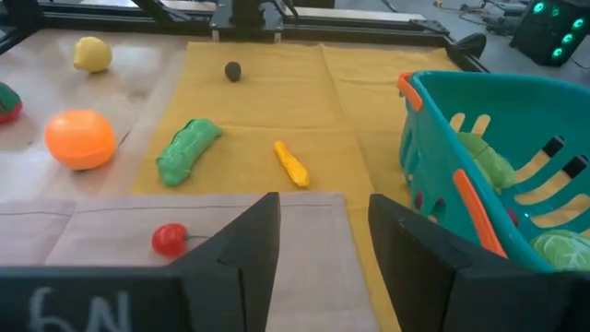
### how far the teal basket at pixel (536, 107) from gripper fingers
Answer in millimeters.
Approximately 287 millimeters.

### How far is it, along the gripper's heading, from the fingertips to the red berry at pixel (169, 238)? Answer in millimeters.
Estimated 88 millimeters.

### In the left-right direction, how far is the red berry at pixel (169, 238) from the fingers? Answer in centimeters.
It's 10.1 centimeters left.

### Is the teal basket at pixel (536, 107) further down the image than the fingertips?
No.

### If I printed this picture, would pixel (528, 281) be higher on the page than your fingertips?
No.

